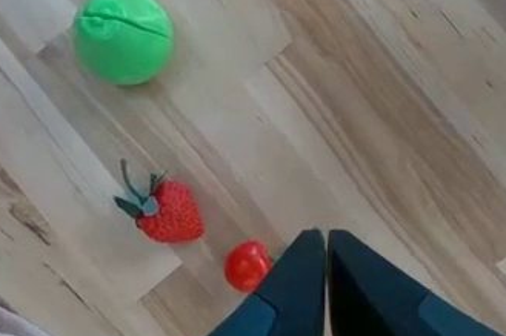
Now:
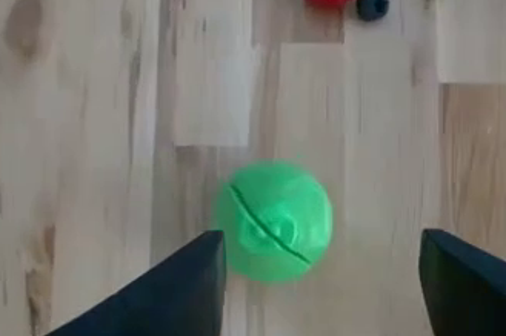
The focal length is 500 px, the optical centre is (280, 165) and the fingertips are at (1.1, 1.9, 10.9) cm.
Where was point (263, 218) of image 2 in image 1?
[93, 9]
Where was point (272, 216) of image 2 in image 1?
[98, 3]
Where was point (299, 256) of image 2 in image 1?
[147, 30]
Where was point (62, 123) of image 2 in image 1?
out of view
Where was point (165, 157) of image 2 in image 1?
[36, 67]
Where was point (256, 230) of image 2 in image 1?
[94, 21]
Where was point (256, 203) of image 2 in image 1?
[84, 7]
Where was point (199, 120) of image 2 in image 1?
[36, 25]
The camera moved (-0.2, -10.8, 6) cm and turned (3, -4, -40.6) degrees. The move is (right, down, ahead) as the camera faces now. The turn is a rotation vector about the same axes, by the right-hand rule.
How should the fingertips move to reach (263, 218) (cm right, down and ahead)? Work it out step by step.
In image 1: (93, 9)
Lens distortion: small
Without the rotation = (93, 9) rotated by (-3, 4, 40.6) degrees = (264, -32)
Shift in y = -32 - 218 = -250 px
Pixels from centre = -32 - 165 = -197 px
Depth = (focal length * move down - pixels from centre * move ahead) / shift = (500 * (-10.8) - (-197) * 6) / (-250) = (-5400 - (-1182)) / (-250) = -4218 / (-250) = 16.9 cm
Right of the camera = (x - centre x) * depth / focal length = (263 - 280) * 16.9 / 500 = -0.6 cm
Down from the camera = (y - centre y) * depth / focal length = (218 - 165) * 16.9 / 500 = 1.8 cm
From the fingertips = (right, down, depth) - fingertips = (-0.6, 1.8, 16.9) - (1.1, 1.9, 10.9) = (-1.7, -0.1, 6.0) cm
Is that point where the fingertips would close? no
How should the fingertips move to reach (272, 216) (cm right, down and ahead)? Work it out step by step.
In image 1: (98, 3)
Lens distortion: small
Without the rotation = (98, 3) rotated by (-3, 4, 40.6) degrees = (271, -33)
Shift in y = -33 - 216 = -249 px
Pixels from centre = -33 - 165 = -198 px
Depth = (focal length * move down - pixels from centre * move ahead) / shift = (500 * (-10.8) - (-198) * 6) / (-249) = (-5400 - (-1188)) / (-249) = -4212 / (-249) = 16.9 cm
Right of the camera = (x - centre x) * depth / focal length = (272 - 280) * 16.9 / 500 = -0.3 cm
Down from the camera = (y - centre y) * depth / focal length = (216 - 165) * 16.9 / 500 = 1.7 cm
From the fingertips = (right, down, depth) - fingertips = (-0.3, 1.7, 16.9) - (1.1, 1.9, 10.9) = (-1.4, -0.2, 6.0) cm
Is that point where the fingertips would close? no
